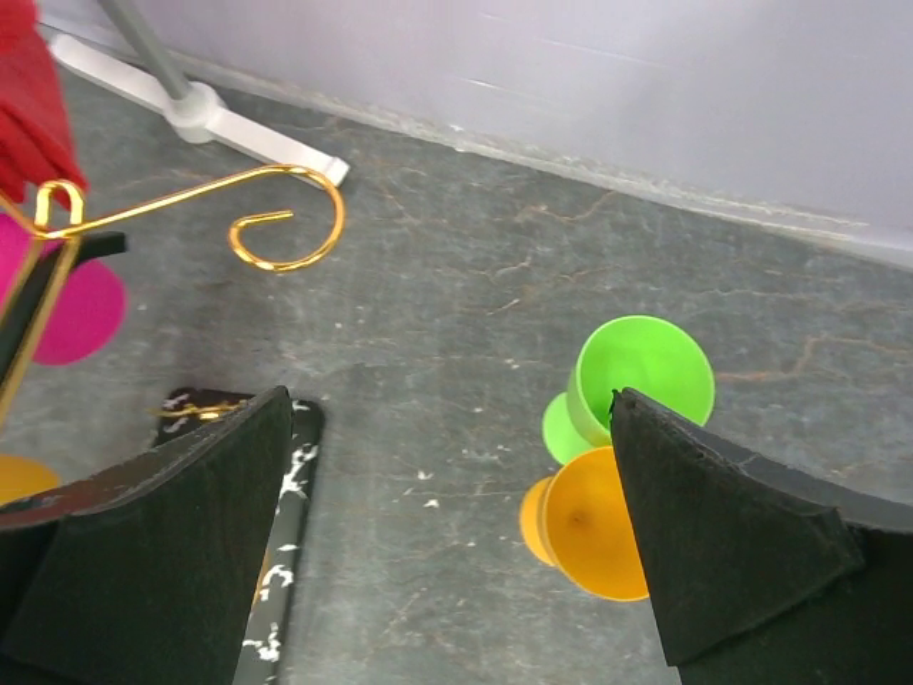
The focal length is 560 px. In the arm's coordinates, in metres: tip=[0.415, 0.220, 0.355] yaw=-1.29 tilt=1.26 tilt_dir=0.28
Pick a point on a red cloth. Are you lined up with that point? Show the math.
Red cloth: pixel (36, 141)
Going straight down, the gripper lands at: (446, 512)
Offset right in the picture ~ -0.255 m
Offset up in the picture ~ 0.201 m
Picture right, in the arm's axes = (cos(yaw), sin(yaw)) = (cos(-1.29), sin(-1.29)) = (0.277, -0.961)
Picture up, in the arm's axes = (-sin(yaw), cos(yaw)) = (0.961, 0.277)
Move = offset right * picture right + offset up * picture up = -0.255 * (0.277, -0.961) + 0.201 * (0.961, 0.277) = (0.123, 0.301) m
New position = tip + move = (0.415, 0.220) + (0.123, 0.301) = (0.538, 0.521) m
Length of the move = sqrt(0.123**2 + 0.301**2) = 0.325 m
Lined up (within 0.02 m)? 0.325 >= 0.02, so no
